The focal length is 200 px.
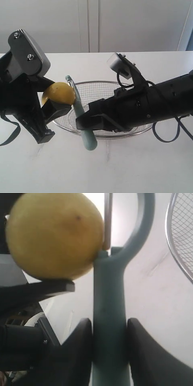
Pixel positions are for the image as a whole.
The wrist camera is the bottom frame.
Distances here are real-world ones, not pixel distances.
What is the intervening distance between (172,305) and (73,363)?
225 millimetres

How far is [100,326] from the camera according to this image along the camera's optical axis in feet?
0.336

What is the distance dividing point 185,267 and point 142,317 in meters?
0.124

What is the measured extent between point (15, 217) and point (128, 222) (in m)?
0.309

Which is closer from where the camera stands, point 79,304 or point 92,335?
point 92,335

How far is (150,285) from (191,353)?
112mm

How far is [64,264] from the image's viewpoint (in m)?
0.105

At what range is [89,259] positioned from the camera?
11.0 cm

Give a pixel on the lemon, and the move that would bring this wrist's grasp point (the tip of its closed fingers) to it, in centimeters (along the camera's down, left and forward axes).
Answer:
(54, 235), offset (-5.5, 2.8, -2.3)

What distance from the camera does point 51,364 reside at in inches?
2.99

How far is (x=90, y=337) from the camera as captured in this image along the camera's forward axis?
11.0 centimetres

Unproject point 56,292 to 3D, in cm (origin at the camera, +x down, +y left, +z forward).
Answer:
(0.2, 2.4, 11.9)

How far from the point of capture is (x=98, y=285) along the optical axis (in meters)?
0.106

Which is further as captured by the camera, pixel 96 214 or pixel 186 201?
pixel 186 201

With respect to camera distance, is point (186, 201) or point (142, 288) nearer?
point (186, 201)

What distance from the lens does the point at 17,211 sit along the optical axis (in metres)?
0.101

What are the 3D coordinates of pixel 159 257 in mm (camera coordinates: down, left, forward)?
(-51, -98, 306)

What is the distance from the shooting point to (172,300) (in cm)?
27.2
